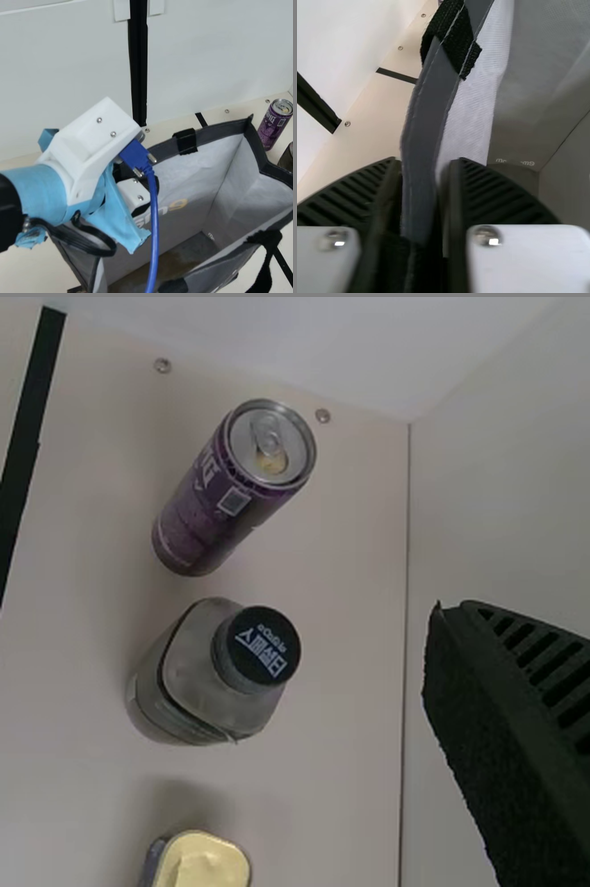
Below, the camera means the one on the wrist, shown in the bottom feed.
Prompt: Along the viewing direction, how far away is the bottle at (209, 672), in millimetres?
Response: 336 mm.

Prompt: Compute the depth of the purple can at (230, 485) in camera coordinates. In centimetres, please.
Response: 37.5 cm.

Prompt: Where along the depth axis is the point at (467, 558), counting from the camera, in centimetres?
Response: 51.2 cm.

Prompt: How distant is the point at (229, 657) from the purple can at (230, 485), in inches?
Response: 4.1 in.

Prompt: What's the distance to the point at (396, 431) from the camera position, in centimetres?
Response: 61.9 cm.

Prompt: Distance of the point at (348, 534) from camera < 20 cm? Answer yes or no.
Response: No.

